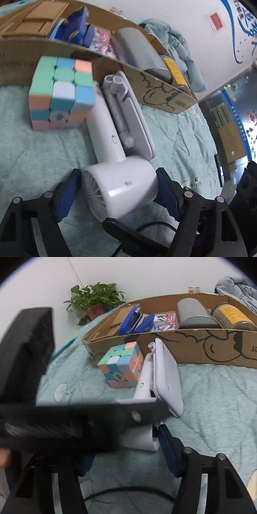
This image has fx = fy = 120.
Where along the depth axis is the pastel puzzle cube near (61,94), counting from the camera? Use centimeters. Don't use digits.
=> Nine centimetres.
Where along the depth axis is the white hair dryer near (118,177), counting from the camera? Use centimeters. Don't use digits.
=> Ten centimetres.
Where along the depth axis is the yellow-labelled jar near (175,69), counting from the camera? Use centimeters. Don't use digits.
=> Twenty-seven centimetres.
Where along the depth axis is the silver cylinder near (135,51), counting from the camera? Use centimeters. Don't use digits.
=> Twenty-one centimetres.
Where along the depth axis is the white folded stand near (128,118), counting from the camera? Use centimeters. Don't use digits.
=> Fourteen centimetres.
Where along the depth axis is the surface at (192,125), counting from the camera? Use centimeters. Don't use digits.
=> Forty-three centimetres.
